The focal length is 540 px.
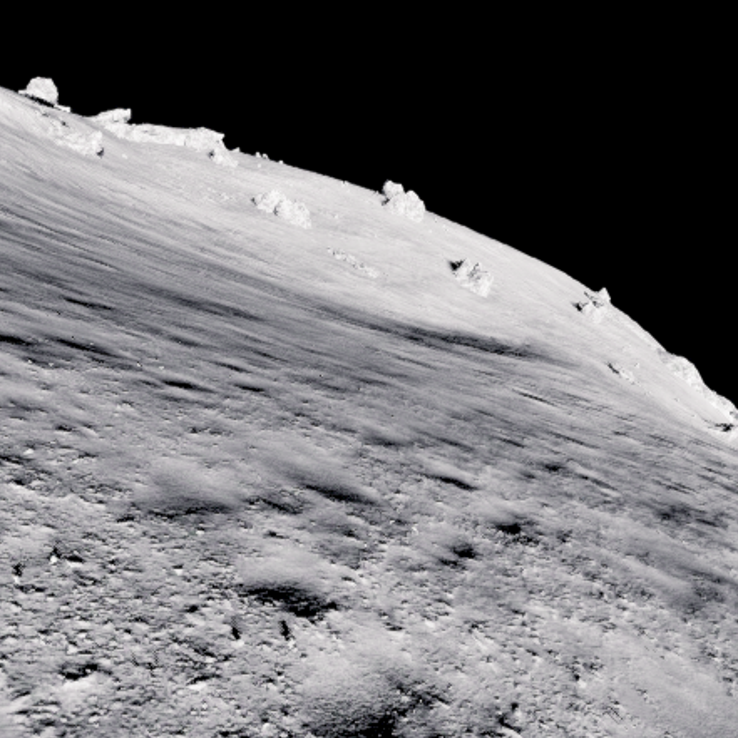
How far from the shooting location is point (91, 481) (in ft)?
12.7

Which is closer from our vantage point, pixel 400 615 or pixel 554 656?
pixel 400 615

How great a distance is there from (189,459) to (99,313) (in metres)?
5.62

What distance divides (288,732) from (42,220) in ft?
73.9

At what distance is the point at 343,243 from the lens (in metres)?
63.9

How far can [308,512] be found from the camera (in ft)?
15.6

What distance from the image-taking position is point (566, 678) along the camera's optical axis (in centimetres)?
389

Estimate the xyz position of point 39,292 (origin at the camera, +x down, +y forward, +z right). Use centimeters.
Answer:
(-133, 921, -581)

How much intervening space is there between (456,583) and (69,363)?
497 centimetres

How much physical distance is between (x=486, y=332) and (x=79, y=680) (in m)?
53.9

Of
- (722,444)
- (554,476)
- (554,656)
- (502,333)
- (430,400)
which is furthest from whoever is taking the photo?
(502,333)

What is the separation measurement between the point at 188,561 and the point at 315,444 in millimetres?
3198

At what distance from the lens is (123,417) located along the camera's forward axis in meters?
5.22

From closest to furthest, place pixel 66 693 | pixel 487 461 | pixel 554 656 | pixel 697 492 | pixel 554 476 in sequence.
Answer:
pixel 66 693
pixel 554 656
pixel 487 461
pixel 554 476
pixel 697 492

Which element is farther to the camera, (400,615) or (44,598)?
(400,615)

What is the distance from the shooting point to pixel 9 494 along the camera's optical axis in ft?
11.0

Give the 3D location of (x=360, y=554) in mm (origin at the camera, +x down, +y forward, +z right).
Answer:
(1586, 4408, -78)

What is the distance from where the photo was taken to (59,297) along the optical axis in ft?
30.8

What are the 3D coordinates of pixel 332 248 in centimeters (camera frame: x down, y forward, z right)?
(-1288, 6015, -424)

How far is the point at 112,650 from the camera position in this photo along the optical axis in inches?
99.8

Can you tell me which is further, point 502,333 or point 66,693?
point 502,333

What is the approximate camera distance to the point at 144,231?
3546 centimetres

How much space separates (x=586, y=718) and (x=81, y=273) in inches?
527
